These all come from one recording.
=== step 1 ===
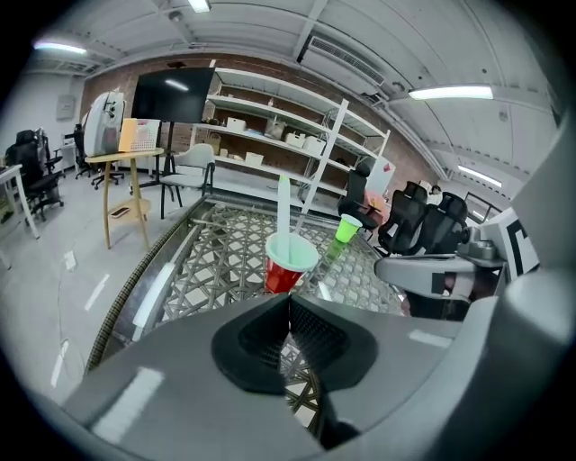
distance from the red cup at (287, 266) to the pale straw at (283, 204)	8.8 cm.
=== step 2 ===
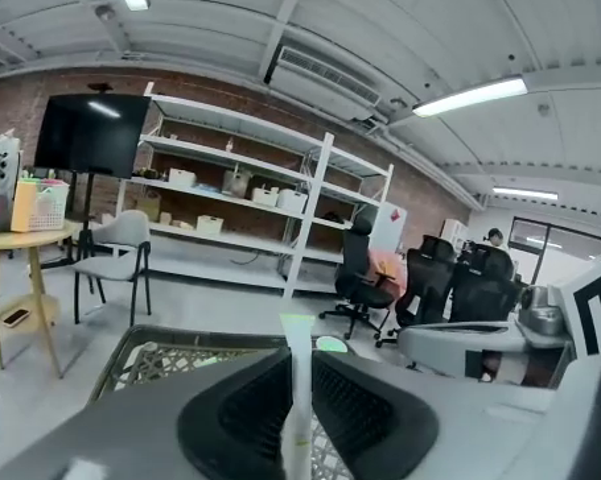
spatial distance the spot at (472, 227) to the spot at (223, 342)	619.8 cm.
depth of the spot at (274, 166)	203.5 cm.
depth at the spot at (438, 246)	139.0 cm.
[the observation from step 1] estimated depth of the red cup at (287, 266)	15.6 cm.
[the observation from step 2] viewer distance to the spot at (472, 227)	437.9 cm.
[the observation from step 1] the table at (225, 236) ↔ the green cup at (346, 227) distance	35.5 cm.
